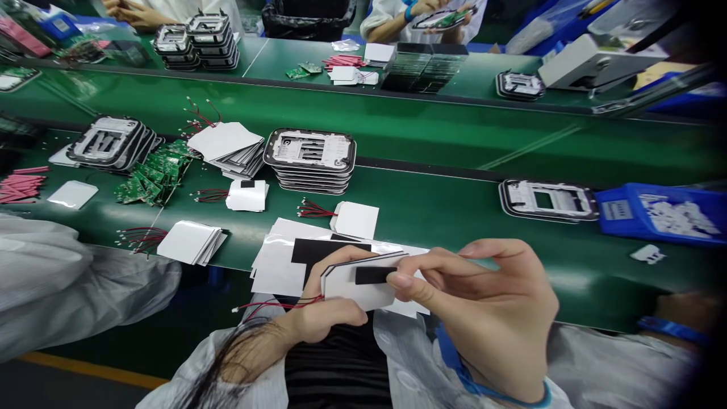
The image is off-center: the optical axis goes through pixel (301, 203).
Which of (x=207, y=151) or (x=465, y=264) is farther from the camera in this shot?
(x=207, y=151)

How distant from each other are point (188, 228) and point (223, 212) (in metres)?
0.081

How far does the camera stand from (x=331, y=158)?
1.043ft

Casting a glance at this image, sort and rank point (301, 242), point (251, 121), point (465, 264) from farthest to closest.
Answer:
point (251, 121), point (301, 242), point (465, 264)

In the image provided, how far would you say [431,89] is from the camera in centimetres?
53.8

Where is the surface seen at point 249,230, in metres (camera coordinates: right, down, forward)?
(-0.113, 0.076, 0.382)

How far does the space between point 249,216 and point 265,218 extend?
36 mm

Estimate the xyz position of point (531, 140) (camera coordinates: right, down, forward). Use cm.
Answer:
(84.1, -30.7, 64.5)

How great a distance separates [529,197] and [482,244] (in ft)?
1.571

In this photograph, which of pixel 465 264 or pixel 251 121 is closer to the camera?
pixel 465 264

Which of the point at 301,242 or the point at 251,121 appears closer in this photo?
the point at 301,242

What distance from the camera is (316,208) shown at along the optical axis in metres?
0.386

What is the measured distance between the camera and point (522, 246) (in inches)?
4.47

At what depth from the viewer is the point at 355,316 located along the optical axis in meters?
0.131

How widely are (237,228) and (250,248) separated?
0.064 meters

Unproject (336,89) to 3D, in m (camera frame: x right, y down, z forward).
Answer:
(0.108, -0.469, 0.547)

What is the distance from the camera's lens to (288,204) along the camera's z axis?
400 mm

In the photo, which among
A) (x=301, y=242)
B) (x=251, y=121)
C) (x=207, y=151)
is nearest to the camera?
(x=207, y=151)

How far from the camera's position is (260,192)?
1.271 ft

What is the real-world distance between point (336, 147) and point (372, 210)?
0.179 meters

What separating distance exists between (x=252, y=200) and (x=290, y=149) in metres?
0.162

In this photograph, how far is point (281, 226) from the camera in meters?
0.377

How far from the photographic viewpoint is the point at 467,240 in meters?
0.974
